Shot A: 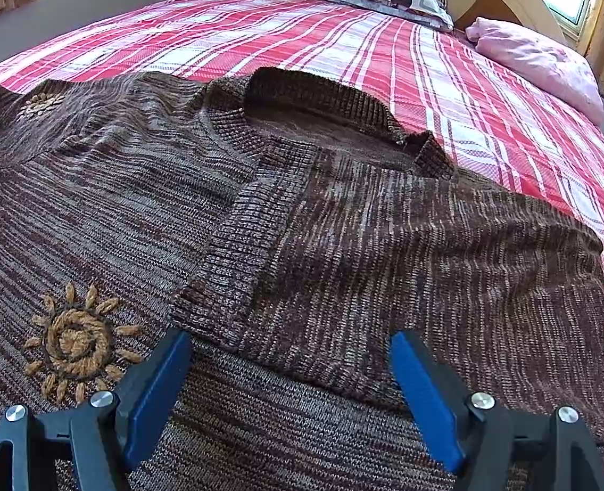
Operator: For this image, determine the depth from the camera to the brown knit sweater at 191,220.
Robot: 15.6 centimetres.
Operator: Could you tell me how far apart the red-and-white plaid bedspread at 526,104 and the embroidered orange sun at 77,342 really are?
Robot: 73.9 centimetres.
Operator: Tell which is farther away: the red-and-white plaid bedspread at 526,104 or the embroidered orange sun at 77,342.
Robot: The red-and-white plaid bedspread.
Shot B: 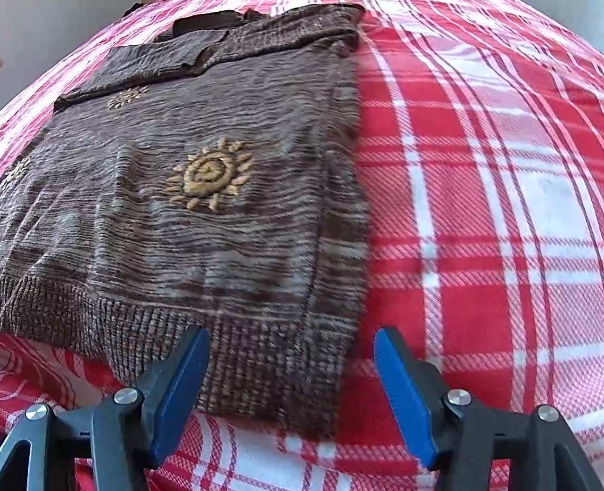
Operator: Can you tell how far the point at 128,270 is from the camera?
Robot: 15.3 centimetres.
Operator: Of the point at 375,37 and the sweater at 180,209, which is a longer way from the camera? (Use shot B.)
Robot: The point at 375,37.
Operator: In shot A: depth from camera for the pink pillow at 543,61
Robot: 77.1 centimetres.
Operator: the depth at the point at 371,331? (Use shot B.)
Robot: 12.8 centimetres.
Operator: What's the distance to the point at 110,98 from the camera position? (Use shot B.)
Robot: 32.4 centimetres.
